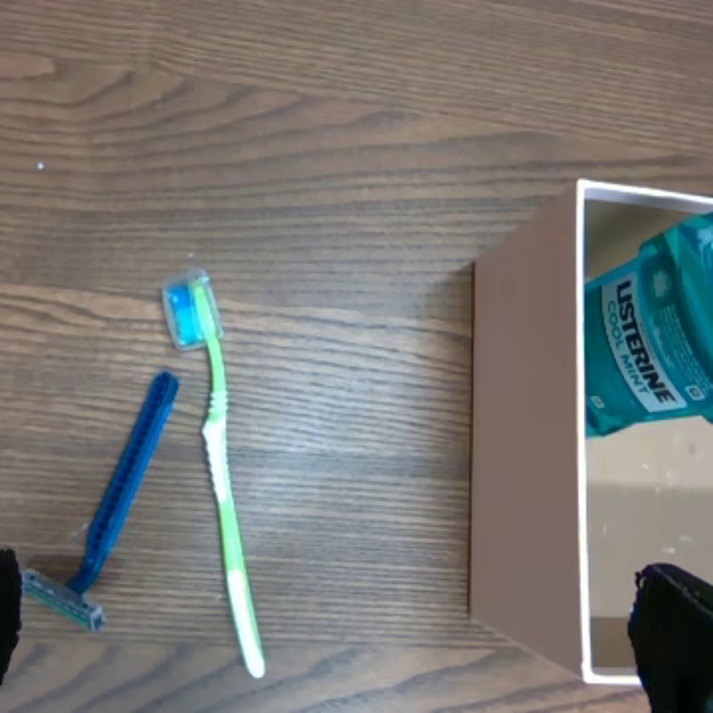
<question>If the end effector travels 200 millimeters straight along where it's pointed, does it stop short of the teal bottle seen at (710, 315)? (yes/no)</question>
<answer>no</answer>
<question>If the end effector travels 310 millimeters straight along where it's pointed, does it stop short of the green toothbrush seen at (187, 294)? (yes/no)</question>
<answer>no</answer>
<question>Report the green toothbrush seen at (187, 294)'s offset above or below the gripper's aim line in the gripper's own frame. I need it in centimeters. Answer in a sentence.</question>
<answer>The up/down move of the end effector in its own frame that lines it up with the green toothbrush seen at (187, 294) is 4 centimeters down.</answer>
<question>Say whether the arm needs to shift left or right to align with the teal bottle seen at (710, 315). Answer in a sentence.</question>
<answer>The side of the gripper that the teal bottle seen at (710, 315) is on is the right.</answer>
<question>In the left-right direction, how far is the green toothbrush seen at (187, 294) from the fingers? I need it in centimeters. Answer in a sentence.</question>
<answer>For the fingers to line up with the green toothbrush seen at (187, 294), the hand should shift 6 centimeters to the left.</answer>
